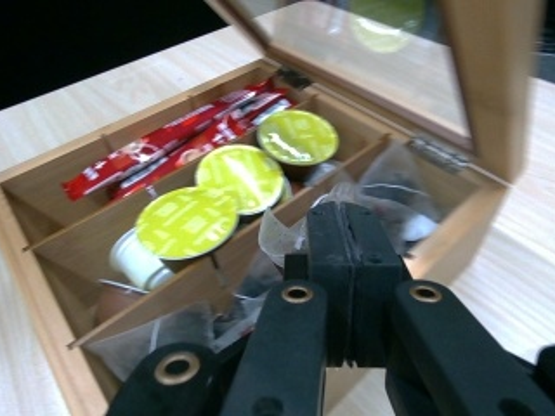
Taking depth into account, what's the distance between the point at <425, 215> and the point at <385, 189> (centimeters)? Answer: approx. 2.8 cm
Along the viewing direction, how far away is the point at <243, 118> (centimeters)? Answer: approx. 26.7 cm
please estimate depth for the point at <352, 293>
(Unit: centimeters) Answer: approx. 7.9 cm
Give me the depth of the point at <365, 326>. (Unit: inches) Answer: approx. 3.1 in
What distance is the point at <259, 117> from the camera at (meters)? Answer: approx. 0.273 m
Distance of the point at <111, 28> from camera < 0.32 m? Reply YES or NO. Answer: NO
